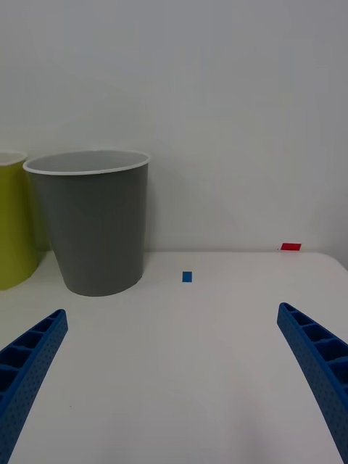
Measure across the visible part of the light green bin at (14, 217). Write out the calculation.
Actual size ≈ 25.3 cm
Opposite edges: (18, 152), (18, 283)
Size in pixels = 283 - 152 = 131 px
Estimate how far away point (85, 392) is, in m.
0.34
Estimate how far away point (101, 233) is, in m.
0.45
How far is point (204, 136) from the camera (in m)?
0.56
